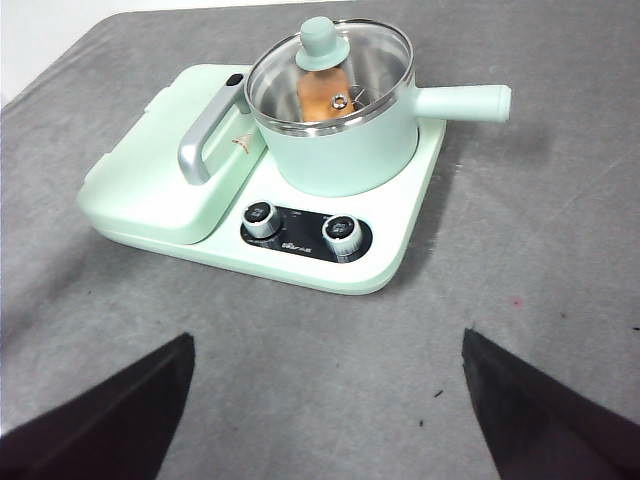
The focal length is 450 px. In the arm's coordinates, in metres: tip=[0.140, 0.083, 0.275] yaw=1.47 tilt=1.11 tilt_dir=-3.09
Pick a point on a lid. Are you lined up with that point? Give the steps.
Lid: pixel (370, 52)
Where the gripper would land, going straight down: below the picture
Offset right in the picture ≈ 0.009 m
Offset up in the picture ≈ 0.375 m
Picture right, in the arm's axes = (cos(yaw), sin(yaw)) = (cos(1.47), sin(1.47)) = (0.101, 0.995)
Picture up, in the arm's axes = (-sin(yaw), cos(yaw)) = (-0.995, 0.101)
Move = offset right * picture right + offset up * picture up = 0.009 * (0.101, 0.995) + 0.375 * (-0.995, 0.101) = (-0.372, 0.047) m
New position = tip + move = (0.140, 0.083) + (-0.372, 0.047) = (-0.232, 0.130) m
Length of the move = sqrt((-0.372)^2 + 0.047^2) = 0.375 m
Lined up (within 0.02 m)? 0.375 >= 0.02, so no
